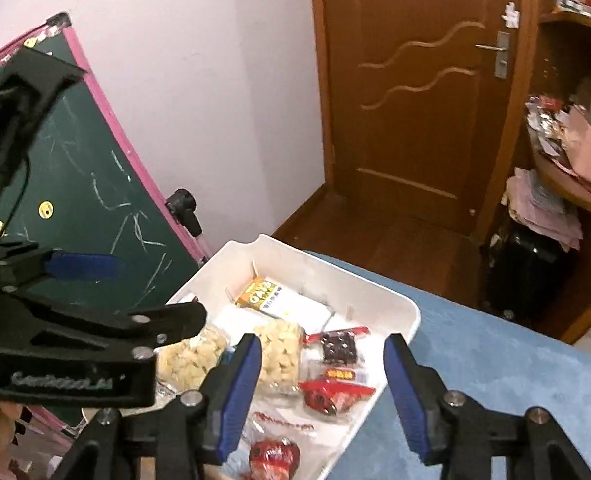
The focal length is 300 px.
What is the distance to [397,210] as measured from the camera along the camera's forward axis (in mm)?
1527

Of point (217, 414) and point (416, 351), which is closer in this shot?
point (217, 414)

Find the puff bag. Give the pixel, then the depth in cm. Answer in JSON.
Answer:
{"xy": [279, 356], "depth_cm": 31.3}

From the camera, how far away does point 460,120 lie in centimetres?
103.9

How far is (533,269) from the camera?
0.78 m

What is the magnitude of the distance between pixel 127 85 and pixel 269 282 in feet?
2.08

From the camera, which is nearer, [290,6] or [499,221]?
[290,6]

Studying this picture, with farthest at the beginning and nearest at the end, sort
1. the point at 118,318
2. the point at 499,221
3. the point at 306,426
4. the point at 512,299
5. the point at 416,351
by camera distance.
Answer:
1. the point at 499,221
2. the point at 512,299
3. the point at 416,351
4. the point at 306,426
5. the point at 118,318

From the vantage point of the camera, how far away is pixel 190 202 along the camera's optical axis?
599 millimetres

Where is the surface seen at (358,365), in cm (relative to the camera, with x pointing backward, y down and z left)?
(-32.7, 14.7, -7.3)

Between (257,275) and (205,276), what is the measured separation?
91 mm

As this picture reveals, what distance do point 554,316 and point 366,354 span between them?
0.88m

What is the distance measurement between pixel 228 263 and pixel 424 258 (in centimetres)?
111.5

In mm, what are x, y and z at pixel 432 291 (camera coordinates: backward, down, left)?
(-1150, 210, -571)

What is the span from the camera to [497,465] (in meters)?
0.20

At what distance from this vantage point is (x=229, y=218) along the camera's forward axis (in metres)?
1.13

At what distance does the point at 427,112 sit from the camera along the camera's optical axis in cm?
110.8

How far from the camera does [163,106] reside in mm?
729
